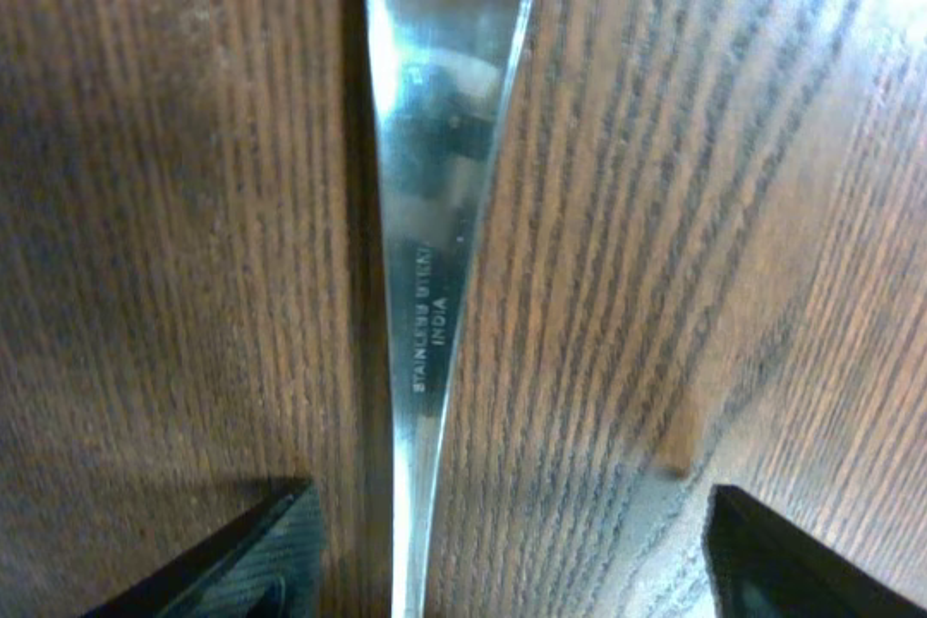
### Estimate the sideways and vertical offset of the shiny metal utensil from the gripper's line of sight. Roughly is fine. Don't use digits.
Left zero inches / up three inches.

